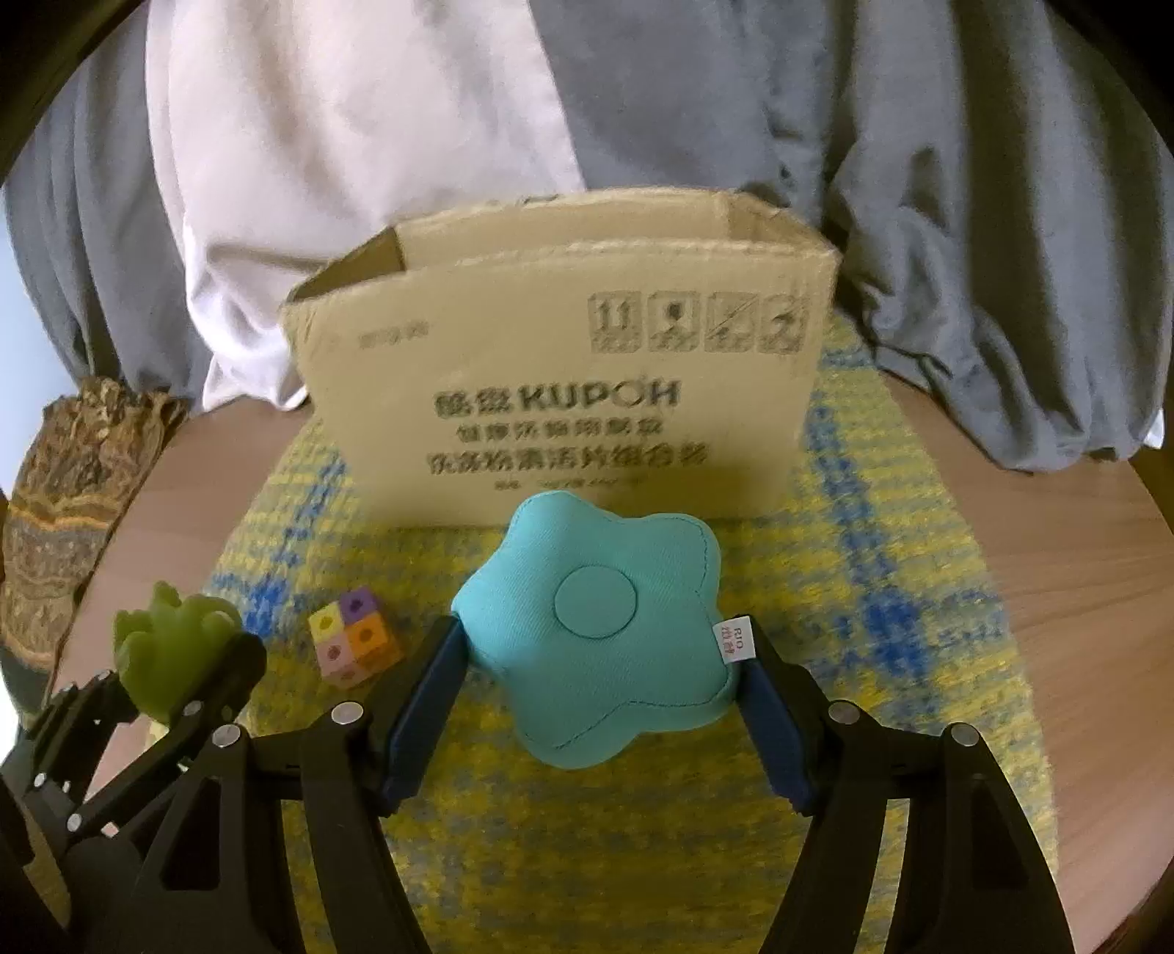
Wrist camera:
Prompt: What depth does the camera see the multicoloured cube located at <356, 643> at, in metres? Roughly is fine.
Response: Close to 0.19 m.

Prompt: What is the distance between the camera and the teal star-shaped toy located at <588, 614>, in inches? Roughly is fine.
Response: It's roughly 4 in from the lens.

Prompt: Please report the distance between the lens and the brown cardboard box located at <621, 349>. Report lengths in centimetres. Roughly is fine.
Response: About 17 cm.

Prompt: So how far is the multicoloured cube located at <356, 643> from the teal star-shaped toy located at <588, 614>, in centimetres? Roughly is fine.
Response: My estimate is 14 cm.

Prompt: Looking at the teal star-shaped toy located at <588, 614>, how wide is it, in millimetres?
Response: Close to 67 mm.

